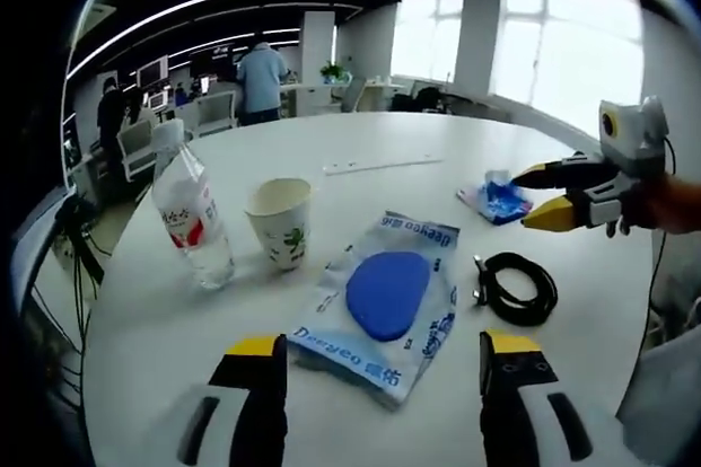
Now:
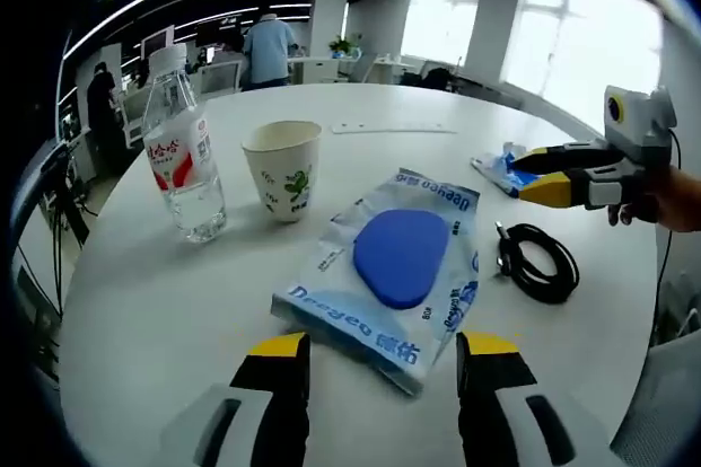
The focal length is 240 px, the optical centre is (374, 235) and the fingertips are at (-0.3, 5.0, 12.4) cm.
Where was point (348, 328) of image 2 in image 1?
[341, 360]
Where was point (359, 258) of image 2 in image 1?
[351, 300]
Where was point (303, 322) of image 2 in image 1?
[305, 356]
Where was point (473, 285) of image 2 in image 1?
[451, 317]
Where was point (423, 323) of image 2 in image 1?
[405, 352]
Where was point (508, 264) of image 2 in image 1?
[484, 295]
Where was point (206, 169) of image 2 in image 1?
[214, 229]
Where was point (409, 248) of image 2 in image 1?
[393, 288]
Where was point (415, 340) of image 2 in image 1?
[398, 366]
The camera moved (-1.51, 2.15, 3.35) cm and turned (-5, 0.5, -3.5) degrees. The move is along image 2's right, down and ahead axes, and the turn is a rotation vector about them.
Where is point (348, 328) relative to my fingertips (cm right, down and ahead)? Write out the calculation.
Match in image 1: (341, 360)
Lens distortion: too large to triangulate
Depth ≈ 12.7 cm
Right of the camera ≈ -1.5 cm
Down from the camera ≈ 5.3 cm
Offset = (right, down, depth) - fingertips = (-1.5, 5.3, 12.7) - (-0.3, 5.0, 12.4) = (-1.2, 0.3, 0.3) cm
Would the fingertips close on that exact spot? yes
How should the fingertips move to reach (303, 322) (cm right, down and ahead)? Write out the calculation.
Match in image 1: (305, 356)
Lens distortion: too large to triangulate
Depth ≈ 13.3 cm
Right of the camera ≈ -4.3 cm
Down from the camera ≈ 5.2 cm
Offset = (right, down, depth) - fingertips = (-4.3, 5.2, 13.3) - (-0.3, 5.0, 12.4) = (-4.0, 0.2, 0.9) cm
Would the fingertips close on that exact spot? maybe
